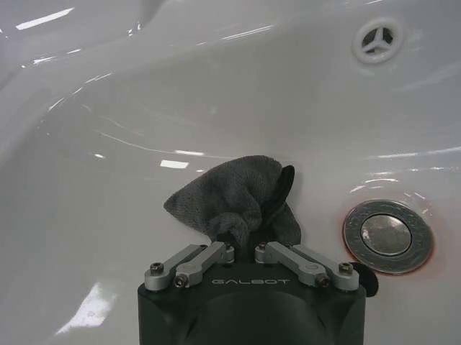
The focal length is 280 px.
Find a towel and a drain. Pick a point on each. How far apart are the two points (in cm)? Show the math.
Towel: pixel (234, 198), depth ≈ 20.9 cm
Drain: pixel (387, 236), depth ≈ 21.7 cm
Offset in the image plane ≈ 12.3 cm
Depth offset = 21.7 - 20.9 = 0.8 cm
Total distance = sqrt(offset in the image plane^2 + depth offset^2) = sqrt(12.3^2 + 0.8^2) = 12.3 cm
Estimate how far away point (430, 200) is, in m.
0.215
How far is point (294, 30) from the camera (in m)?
0.194
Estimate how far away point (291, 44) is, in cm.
19.9
